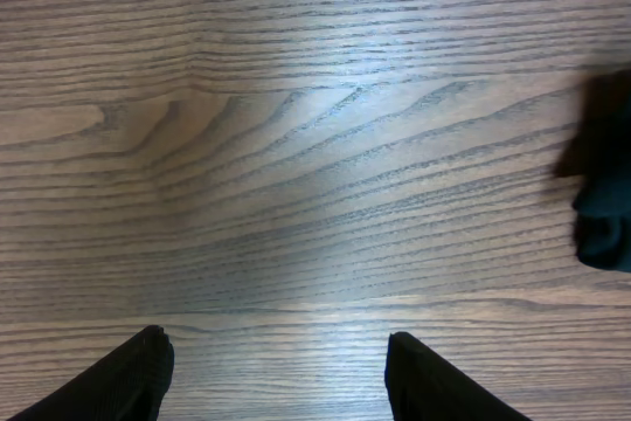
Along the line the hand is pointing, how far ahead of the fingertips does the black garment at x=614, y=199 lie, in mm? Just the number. 107
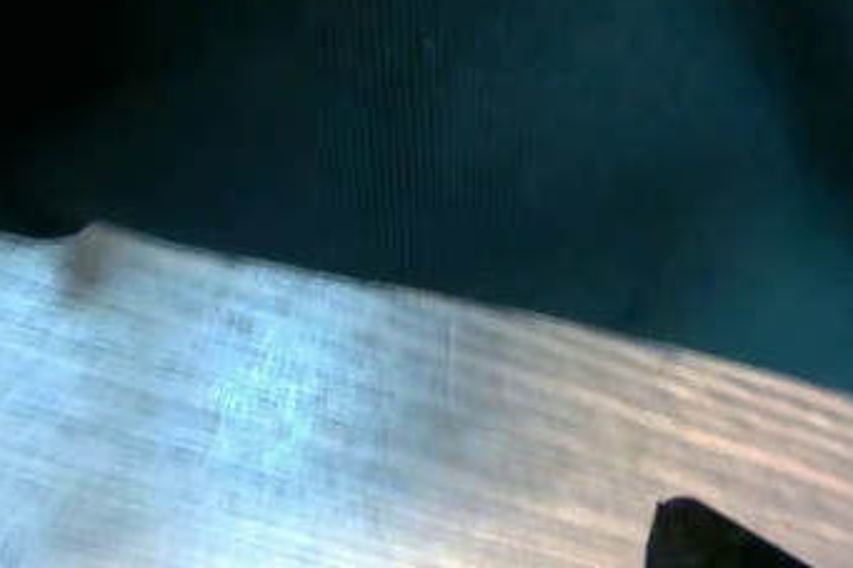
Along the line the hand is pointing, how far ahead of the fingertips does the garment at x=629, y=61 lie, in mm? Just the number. 36
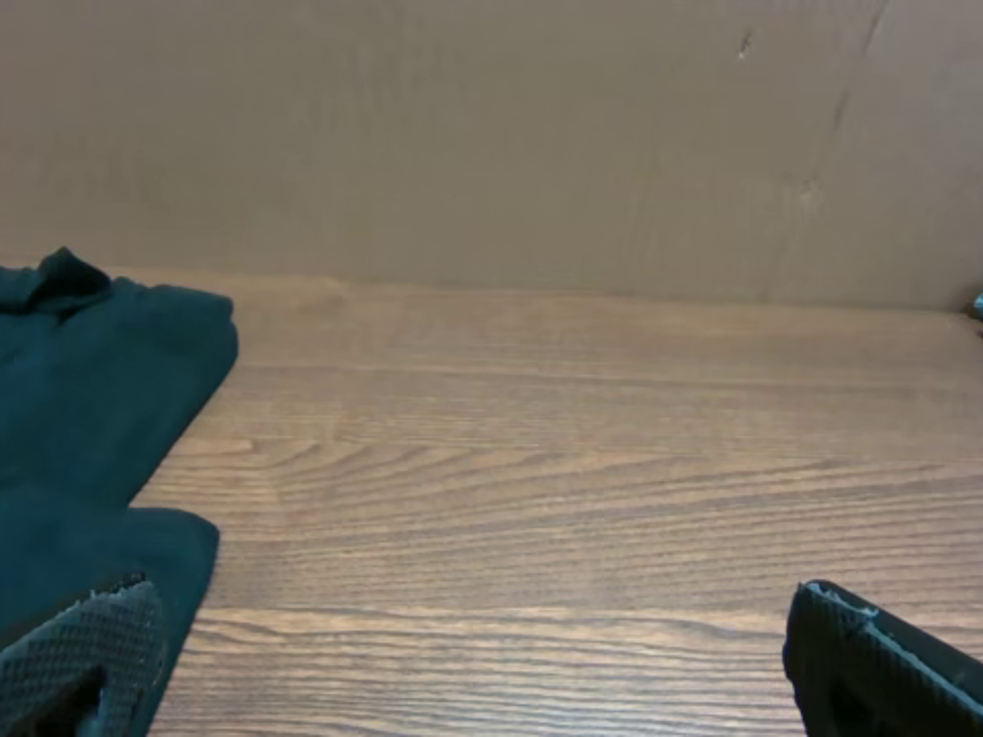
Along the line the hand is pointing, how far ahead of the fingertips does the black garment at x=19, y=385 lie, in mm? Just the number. 282
